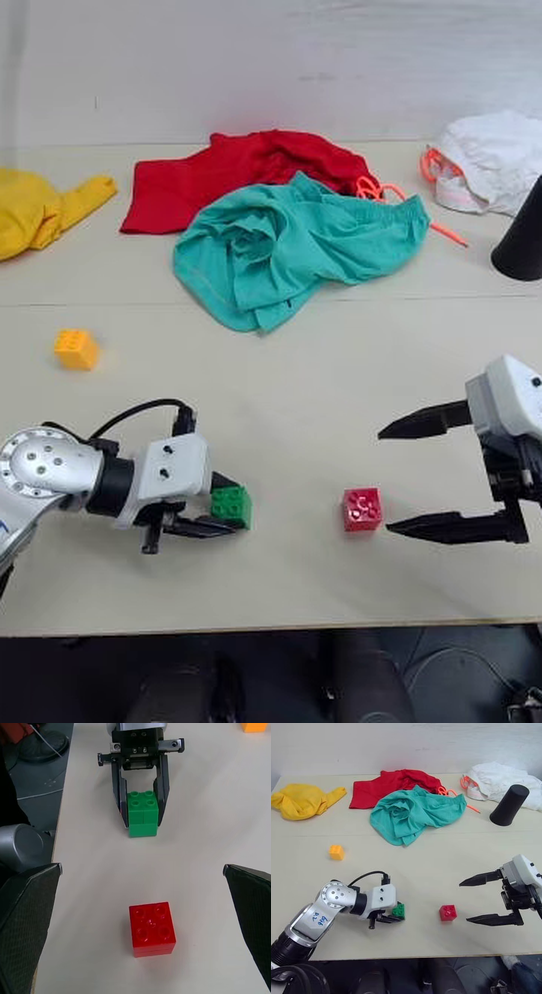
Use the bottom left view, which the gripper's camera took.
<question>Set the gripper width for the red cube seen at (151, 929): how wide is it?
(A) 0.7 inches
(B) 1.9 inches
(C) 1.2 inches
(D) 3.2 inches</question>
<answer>(C)</answer>
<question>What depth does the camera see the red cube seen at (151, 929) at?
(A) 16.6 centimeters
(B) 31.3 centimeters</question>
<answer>(A)</answer>
